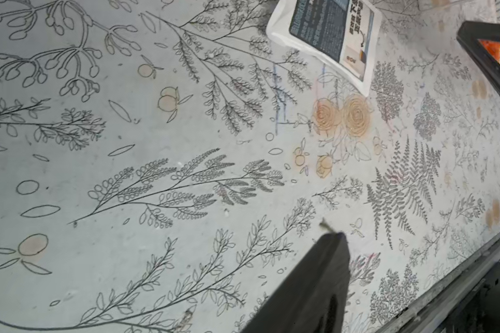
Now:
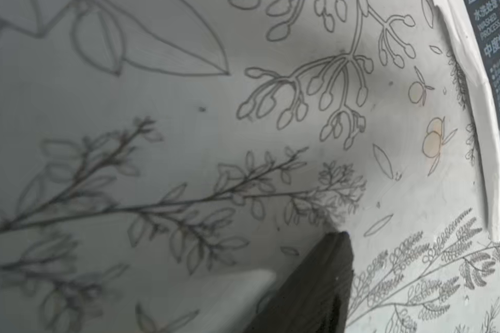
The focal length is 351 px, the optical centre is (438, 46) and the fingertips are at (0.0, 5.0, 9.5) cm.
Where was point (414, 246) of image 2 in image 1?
[160, 167]
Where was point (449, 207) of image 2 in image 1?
[194, 145]
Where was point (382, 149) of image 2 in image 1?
[117, 103]
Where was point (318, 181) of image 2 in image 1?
[60, 118]
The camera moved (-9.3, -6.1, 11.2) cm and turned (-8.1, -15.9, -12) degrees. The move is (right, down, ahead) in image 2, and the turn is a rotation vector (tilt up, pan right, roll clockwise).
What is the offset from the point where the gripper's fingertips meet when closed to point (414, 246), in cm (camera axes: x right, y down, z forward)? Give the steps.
Match in image 1: (160, 167)
Lens distortion: small
Corrected for the turn = (160, 167) rotated by (8.1, 15.9, 12) degrees = (287, 60)
Parallax in y = 60 - 246 = -186 px
Pixels from centre = 60 - 46 = 14 px
Depth = (focal length · move down - pixels from centre · move ahead) / parallax = (351 · (-6.1) - 14 · 11.2) / (-186) = (-2141.1 - 156.8) / (-186) = -2297.9 / (-186) = 12.4 cm
Right of the camera ≈ -0.9 cm
Down from the camera ≈ 6.6 cm
From the fingertips = (right, down, depth) - fingertips = (-0.9, 6.6, 12.4) - (0.0, 5.0, 9.5) = (-0.9, 1.6, 2.9) cm
Is that point where the fingertips would close? no
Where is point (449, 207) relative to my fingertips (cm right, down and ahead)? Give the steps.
Match in image 1: (194, 145)
Lens distortion: small
Corrected for the turn = (194, 145) rotated by (8.1, 15.9, 12) degrees = (313, 48)
Parallax in y = 48 - 207 = -159 px
Pixels from centre = 48 - 46 = 2 px
Depth = (focal length · move down - pixels from centre · move ahead) / parallax = (351 · (-6.1) - 2 · 11.2) / (-159) = (-2141.1 - 22.4) / (-159) = -2163.5 / (-159) = 13.6 cm
Right of the camera ≈ 0.4 cm
Down from the camera ≈ 5.9 cm
From the fingertips = (right, down, depth) - fingertips = (0.4, 5.9, 13.6) - (0.0, 5.0, 9.5) = (0.4, 0.9, 4.1) cm
Is that point where the fingertips would close? no
